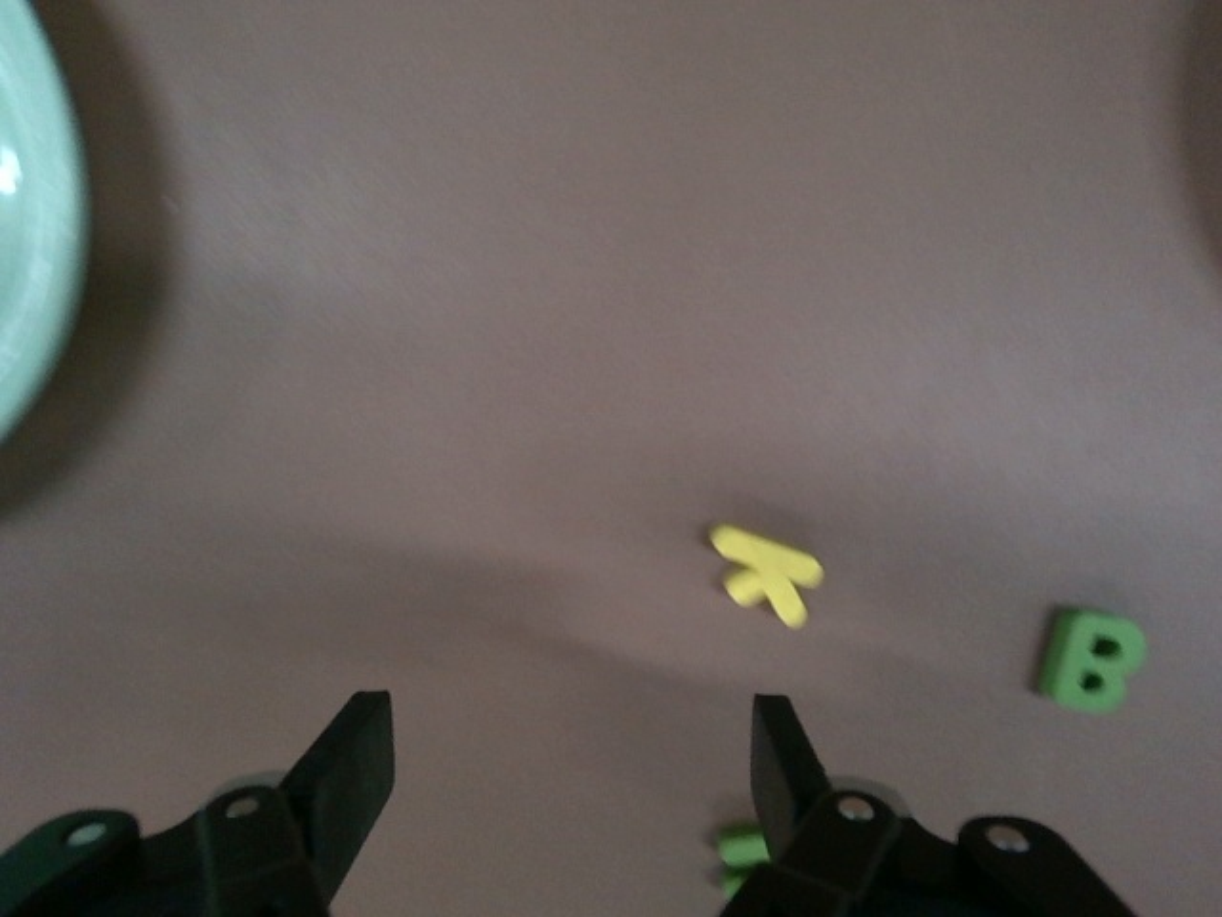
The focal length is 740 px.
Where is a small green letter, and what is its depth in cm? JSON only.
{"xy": [1096, 650], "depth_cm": 23.7}
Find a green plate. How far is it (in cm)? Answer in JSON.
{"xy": [44, 243], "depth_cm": 18.5}
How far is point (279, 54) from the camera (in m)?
0.205
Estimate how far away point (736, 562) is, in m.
0.231
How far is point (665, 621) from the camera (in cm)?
23.2
